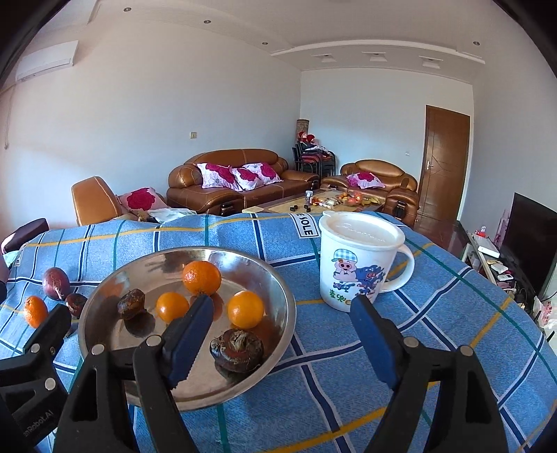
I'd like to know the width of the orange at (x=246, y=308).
~0.038 metres
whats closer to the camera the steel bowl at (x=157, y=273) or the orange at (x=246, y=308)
The orange
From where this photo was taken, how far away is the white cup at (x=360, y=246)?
~0.188 metres
